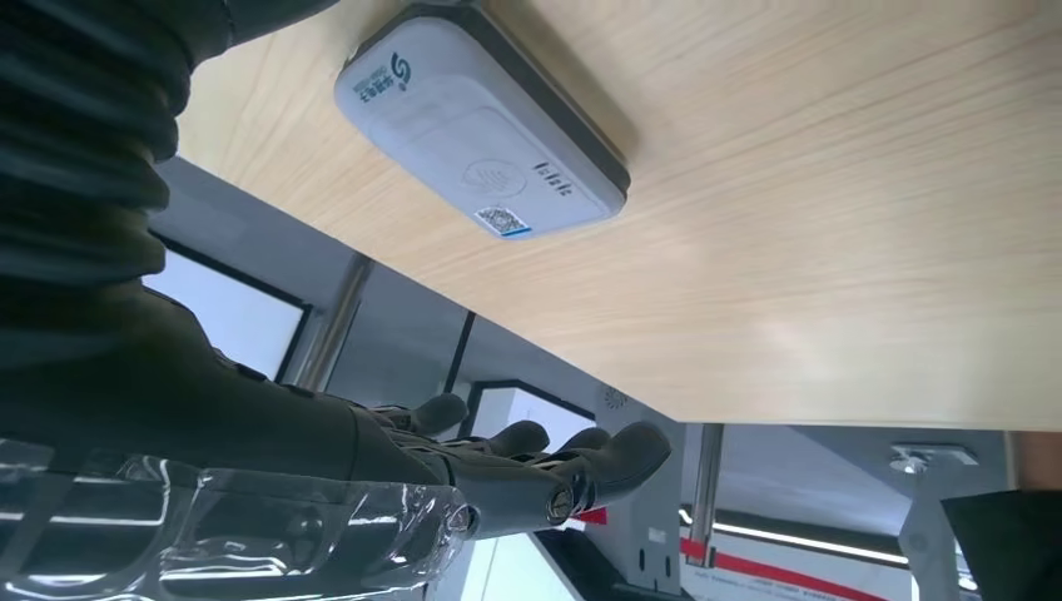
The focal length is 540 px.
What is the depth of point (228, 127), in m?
0.32
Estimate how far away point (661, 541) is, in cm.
133.6
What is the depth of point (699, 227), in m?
0.30
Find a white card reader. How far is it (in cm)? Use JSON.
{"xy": [447, 97], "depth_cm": 21.3}
